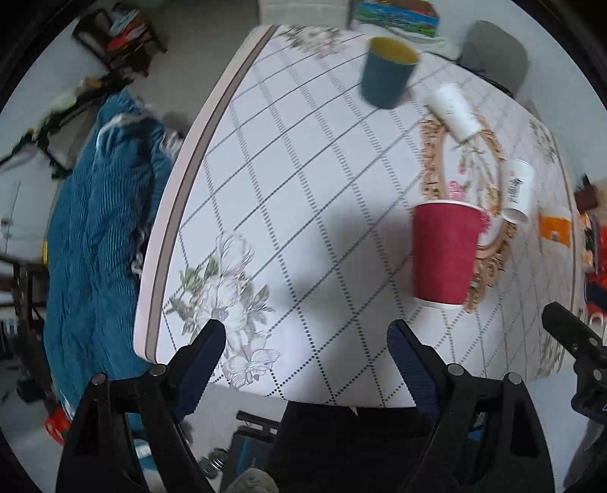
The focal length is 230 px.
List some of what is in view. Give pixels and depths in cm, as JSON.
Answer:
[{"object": "red ribbed paper cup", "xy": [446, 252], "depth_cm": 20.6}]

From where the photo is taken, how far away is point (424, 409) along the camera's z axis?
64mm

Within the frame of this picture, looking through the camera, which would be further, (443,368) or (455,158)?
(455,158)

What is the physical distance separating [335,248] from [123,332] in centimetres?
75.4

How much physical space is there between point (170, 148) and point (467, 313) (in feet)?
3.081

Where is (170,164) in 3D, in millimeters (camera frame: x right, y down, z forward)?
(-471, -321, 663)

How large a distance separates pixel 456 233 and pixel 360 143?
179 millimetres

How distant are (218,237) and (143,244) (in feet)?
1.999

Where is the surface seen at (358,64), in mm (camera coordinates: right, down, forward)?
(96, -353, 312)

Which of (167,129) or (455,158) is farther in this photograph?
(167,129)

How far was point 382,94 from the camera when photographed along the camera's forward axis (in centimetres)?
26.7

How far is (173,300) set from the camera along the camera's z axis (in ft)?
0.870

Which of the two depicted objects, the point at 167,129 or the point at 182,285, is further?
the point at 167,129

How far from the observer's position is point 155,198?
664 mm

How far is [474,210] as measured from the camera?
0.197 m

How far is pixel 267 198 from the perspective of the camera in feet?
0.920

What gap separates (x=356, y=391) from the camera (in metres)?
0.255

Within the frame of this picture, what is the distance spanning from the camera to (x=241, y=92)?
30.1 cm
